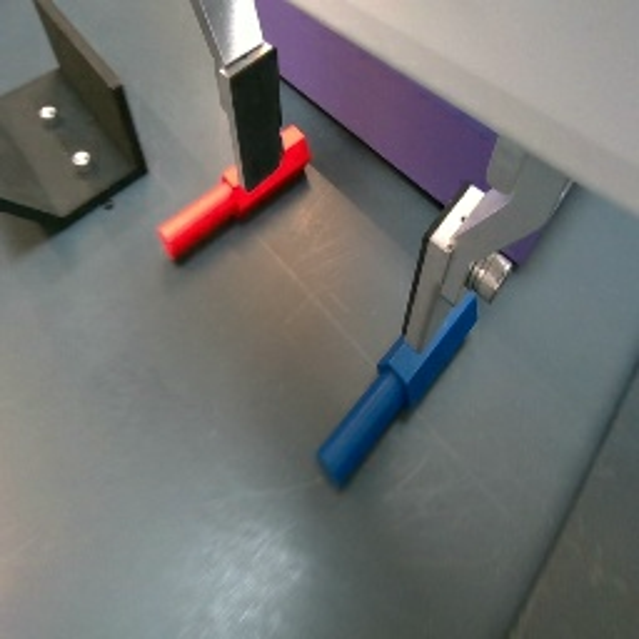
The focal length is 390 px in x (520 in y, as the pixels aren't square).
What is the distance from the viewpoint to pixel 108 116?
0.807 ft

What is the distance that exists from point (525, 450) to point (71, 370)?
0.23 metres

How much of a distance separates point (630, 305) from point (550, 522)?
4.64 inches

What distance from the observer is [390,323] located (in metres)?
0.21

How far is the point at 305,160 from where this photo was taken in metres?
0.25

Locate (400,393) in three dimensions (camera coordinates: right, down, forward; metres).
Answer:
(0.040, 0.025, 0.178)

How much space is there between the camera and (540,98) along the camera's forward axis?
2.45 inches

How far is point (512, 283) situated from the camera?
22.5 centimetres

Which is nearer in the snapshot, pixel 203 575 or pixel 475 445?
pixel 203 575

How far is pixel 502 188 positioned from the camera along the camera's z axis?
0.09m

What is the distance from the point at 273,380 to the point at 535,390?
0.13 metres

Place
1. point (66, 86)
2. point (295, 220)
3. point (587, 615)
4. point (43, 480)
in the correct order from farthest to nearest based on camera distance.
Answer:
point (66, 86) → point (295, 220) → point (43, 480) → point (587, 615)

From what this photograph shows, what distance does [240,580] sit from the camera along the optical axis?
158mm

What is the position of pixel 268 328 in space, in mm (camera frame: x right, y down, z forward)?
(-24, 4, 209)

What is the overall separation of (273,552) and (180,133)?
0.22m

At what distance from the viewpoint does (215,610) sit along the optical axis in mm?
153

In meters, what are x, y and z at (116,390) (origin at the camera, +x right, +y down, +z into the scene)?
(-0.097, 0.027, 0.192)

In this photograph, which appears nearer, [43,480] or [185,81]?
[43,480]

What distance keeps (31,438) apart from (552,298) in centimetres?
27.8

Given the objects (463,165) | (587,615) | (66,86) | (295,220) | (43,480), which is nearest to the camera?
(587,615)

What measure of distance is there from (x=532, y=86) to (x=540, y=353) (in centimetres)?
17.3

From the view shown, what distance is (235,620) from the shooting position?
15.2cm

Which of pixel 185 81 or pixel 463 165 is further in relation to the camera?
pixel 185 81
